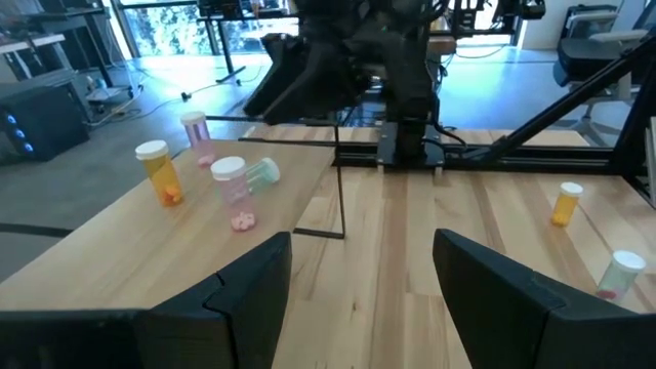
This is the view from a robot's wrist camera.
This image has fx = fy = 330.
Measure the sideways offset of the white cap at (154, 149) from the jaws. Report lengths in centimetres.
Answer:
It's 17.5 cm to the left.
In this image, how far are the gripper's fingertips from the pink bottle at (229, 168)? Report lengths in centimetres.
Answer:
18.1 cm, roughly.
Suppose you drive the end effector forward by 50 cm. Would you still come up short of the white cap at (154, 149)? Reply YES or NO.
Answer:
NO.
